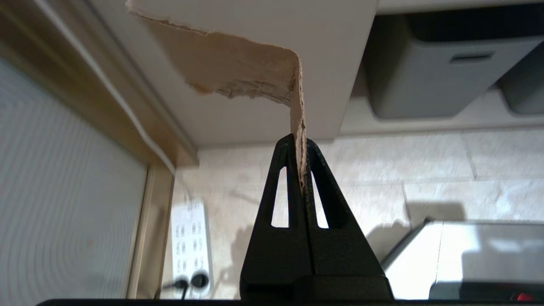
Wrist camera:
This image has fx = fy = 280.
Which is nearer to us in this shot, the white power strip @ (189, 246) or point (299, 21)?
point (299, 21)

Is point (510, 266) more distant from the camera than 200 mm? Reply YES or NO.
YES.

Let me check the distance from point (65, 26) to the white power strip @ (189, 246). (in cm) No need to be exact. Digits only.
53

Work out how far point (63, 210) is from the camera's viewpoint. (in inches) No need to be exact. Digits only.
17

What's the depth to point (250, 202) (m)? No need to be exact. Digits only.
0.77

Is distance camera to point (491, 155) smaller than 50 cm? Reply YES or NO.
NO.

